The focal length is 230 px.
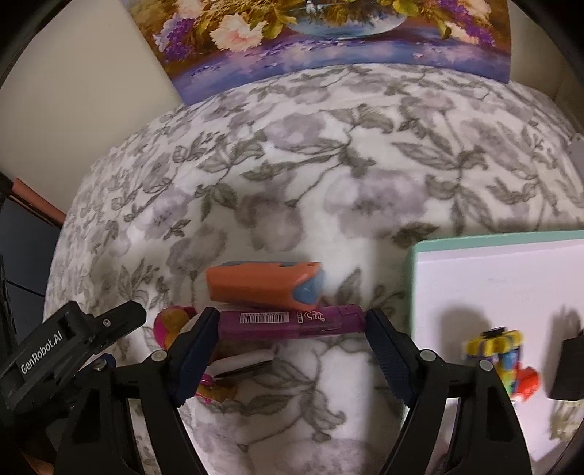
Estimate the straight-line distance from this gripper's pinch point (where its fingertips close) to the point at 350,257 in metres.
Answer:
0.053

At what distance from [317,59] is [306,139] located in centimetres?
18.2

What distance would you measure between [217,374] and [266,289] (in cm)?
5.5

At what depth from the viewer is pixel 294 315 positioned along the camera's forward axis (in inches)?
4.50

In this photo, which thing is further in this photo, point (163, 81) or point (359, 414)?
point (163, 81)

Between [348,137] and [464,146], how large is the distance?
0.375 ft

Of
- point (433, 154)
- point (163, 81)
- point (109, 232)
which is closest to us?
point (433, 154)

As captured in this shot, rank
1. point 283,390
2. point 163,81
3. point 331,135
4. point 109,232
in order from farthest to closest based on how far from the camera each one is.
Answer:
point 163,81
point 109,232
point 331,135
point 283,390

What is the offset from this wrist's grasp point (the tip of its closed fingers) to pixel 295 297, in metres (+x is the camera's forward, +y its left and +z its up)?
(-0.012, -0.001, 0.012)

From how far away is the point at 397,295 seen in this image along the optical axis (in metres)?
0.128

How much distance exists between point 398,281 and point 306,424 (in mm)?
112

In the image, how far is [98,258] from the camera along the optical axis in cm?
24.7

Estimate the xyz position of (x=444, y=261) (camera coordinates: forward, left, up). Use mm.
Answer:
(121, -100, -7)

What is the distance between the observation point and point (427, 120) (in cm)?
16.3

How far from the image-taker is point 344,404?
11.3cm

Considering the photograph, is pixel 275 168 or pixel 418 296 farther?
pixel 275 168

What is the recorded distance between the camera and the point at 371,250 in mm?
142

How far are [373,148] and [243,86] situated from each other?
252 millimetres

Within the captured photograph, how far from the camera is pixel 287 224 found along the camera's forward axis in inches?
6.59

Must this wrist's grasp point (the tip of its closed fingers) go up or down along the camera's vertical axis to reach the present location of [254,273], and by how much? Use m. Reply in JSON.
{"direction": "up", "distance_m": 0.024}

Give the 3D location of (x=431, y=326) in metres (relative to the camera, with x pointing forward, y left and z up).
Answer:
(0.112, -0.086, -0.046)

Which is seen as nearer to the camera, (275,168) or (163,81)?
(275,168)

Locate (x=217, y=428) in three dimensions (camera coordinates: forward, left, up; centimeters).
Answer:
(12.6, 5.6, -13.7)

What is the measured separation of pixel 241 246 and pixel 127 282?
15.3 centimetres

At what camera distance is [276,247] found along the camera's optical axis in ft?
0.538

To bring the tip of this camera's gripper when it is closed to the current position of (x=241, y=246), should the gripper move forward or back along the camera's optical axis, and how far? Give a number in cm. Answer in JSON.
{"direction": "forward", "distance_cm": 4.4}

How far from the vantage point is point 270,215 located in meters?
0.174
